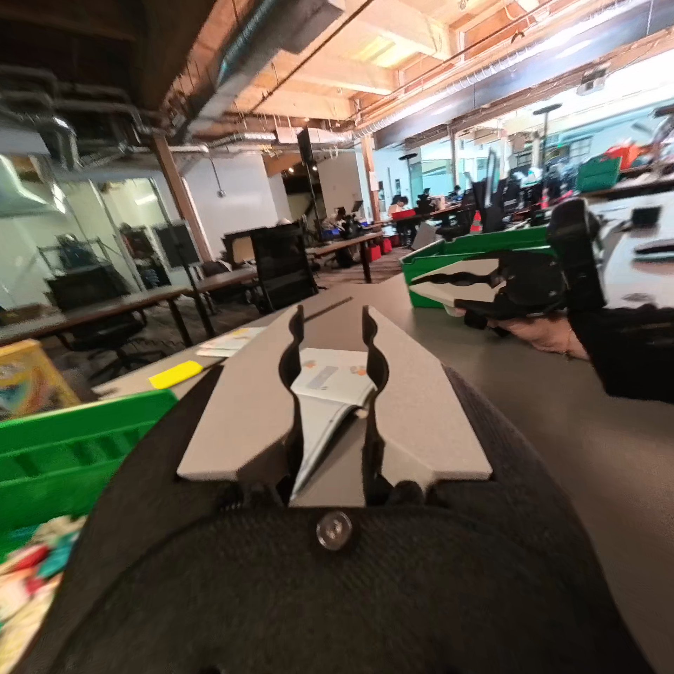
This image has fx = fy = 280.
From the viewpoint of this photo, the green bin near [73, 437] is 0.8ft away.
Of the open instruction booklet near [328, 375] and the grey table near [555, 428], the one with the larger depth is the open instruction booklet.
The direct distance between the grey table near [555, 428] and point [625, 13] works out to 21.8ft.
